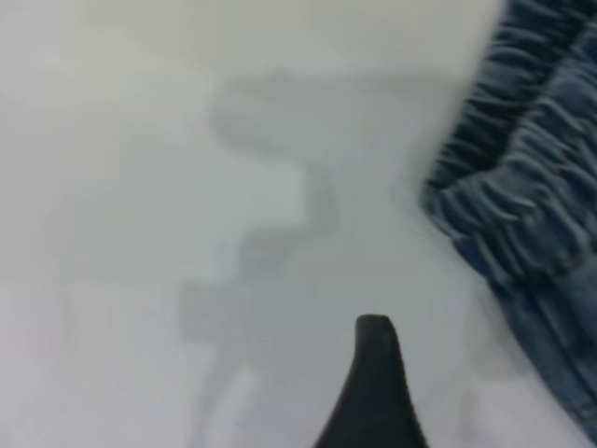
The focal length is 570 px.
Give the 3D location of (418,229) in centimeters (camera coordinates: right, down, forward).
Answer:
(4.1, 0.0, 20.7)

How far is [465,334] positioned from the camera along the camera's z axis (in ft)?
0.69

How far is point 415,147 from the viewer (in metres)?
0.20

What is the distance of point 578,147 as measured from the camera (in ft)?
0.60

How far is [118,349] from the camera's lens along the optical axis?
0.22m

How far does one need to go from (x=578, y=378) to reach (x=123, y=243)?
0.17 m

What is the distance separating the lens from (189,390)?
21.7 cm

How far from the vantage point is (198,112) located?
0.21 m

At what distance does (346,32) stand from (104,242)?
0.12 metres

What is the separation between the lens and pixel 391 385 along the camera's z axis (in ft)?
0.31

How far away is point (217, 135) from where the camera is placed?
207 mm

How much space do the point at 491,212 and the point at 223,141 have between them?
0.315 feet

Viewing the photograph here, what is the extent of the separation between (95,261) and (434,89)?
13.8 cm

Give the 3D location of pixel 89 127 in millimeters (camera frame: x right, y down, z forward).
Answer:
(-79, -38, 210)

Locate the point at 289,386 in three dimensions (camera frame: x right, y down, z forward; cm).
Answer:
(-0.6, 5.9, 21.7)

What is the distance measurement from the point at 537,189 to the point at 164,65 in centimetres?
13.4

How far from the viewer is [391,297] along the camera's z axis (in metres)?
0.21

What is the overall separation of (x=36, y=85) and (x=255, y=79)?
3.12 inches
